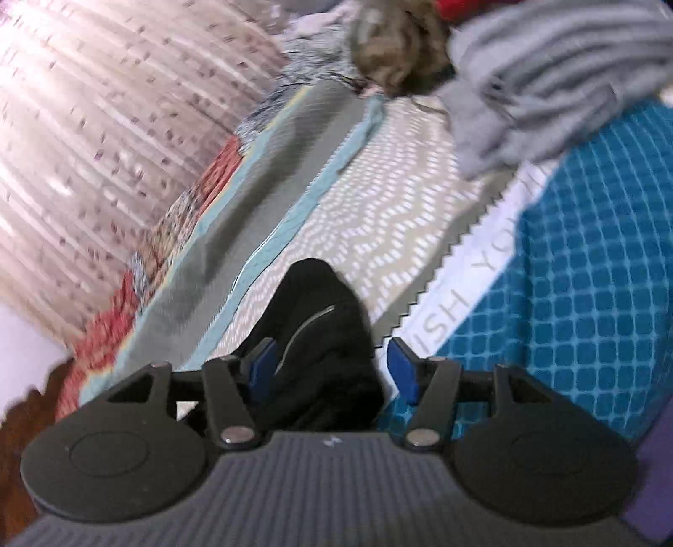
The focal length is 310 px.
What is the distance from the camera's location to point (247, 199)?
2.174ft

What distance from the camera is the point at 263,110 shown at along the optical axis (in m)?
1.006

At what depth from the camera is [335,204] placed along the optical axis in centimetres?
37.2

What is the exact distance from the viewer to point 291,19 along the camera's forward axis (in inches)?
39.13

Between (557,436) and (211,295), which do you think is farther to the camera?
(211,295)

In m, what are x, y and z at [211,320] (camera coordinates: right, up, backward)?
(-0.237, -0.093, -0.566)

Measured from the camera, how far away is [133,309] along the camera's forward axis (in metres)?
1.017

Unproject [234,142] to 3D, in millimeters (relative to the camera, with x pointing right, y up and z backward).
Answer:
(-375, 477, -1055)

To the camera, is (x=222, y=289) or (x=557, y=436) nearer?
(x=557, y=436)

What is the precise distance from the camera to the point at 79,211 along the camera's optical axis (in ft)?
3.530

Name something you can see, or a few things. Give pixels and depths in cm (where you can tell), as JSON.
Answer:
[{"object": "wooden headboard", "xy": [17, 429]}, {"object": "curtain", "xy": [105, 105], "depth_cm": 94.2}, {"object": "grey garment", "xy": [547, 76]}, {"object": "pants", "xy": [320, 303]}, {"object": "teal checked panel", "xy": [589, 261]}]

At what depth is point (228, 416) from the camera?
6.2cm

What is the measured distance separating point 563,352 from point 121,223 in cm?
155.0

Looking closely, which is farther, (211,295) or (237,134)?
(237,134)

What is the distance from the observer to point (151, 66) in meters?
0.951

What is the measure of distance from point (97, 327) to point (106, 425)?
1.473 m

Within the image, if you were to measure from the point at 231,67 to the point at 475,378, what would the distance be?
4.743ft

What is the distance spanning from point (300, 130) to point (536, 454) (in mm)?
678
